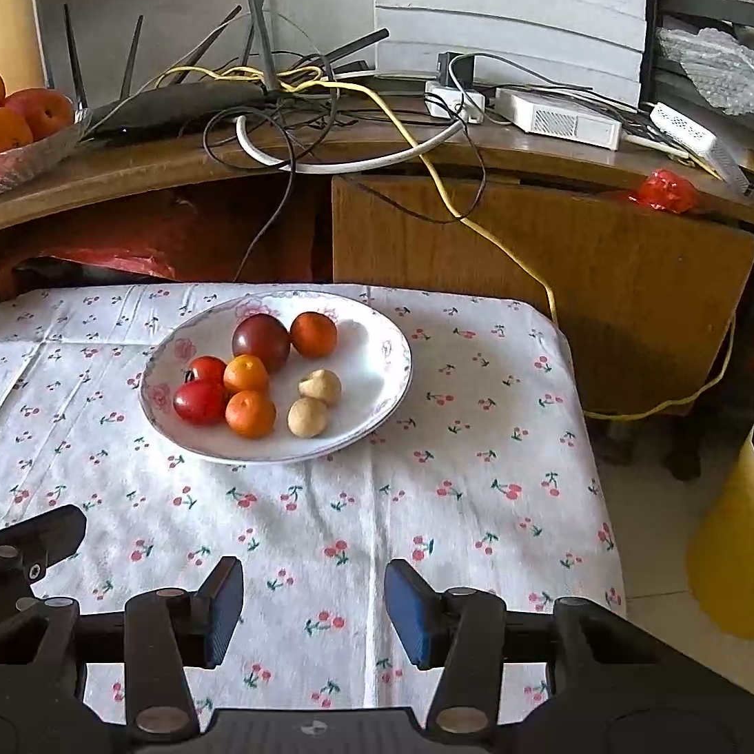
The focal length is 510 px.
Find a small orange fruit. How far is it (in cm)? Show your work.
Pixel: (314, 334)
Edge pixels: (289, 335), (337, 335)
Size in pixels = 337 - 289 = 48 px
True size ≈ 3.4 cm
Depth = focal length * true size / size in pixels = 510 * 3.4 / 48 = 36.1 cm
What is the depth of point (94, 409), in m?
0.361
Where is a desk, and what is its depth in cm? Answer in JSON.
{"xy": [600, 512], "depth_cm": 26.9}
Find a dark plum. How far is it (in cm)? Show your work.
Pixel: (260, 341)
Edge pixels: (236, 327), (289, 353)
Size in pixels = sqrt((289 - 236)^2 + (353 - 327)^2) = 59 px
True size ≈ 4.1 cm
Depth = focal length * true size / size in pixels = 510 * 4.1 / 59 = 35.4 cm
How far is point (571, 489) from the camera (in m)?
0.282
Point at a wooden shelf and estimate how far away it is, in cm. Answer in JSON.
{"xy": [176, 167], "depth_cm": 35.0}
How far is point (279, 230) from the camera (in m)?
0.550
